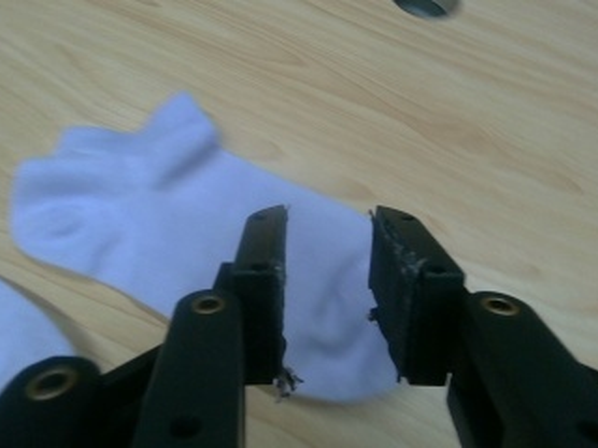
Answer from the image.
nearer of the surface at [286, 148] and the surface at [167, 23]:
the surface at [286, 148]
the surface at [135, 213] camera distance:
0.181 m
range the surface at [208, 51] to the surface at [286, 148]:
0.080 m
Distance (the surface at [40, 107], the surface at [512, 180]):
0.244 m
